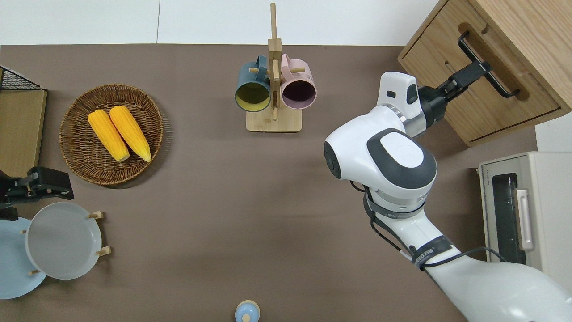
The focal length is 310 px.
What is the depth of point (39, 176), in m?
0.430
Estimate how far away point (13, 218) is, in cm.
50.2
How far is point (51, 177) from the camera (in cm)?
45.0
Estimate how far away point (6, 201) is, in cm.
42.6
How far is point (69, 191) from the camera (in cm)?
50.6
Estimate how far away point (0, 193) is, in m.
0.397
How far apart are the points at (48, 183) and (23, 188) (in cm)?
3.0
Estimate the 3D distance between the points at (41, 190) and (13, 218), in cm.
10.0
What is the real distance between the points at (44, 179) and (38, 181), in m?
0.009
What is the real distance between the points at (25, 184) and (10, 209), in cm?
12.2
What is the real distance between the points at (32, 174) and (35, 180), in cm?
1.3
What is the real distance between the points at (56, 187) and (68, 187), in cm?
2.0
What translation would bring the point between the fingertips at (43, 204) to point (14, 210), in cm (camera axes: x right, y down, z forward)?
-4.1, 1.0, -0.8
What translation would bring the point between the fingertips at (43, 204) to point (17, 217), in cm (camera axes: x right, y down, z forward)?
-3.6, 2.1, -0.8
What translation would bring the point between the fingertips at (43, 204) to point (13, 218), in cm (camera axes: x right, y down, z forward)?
-3.5, 2.2, -1.6
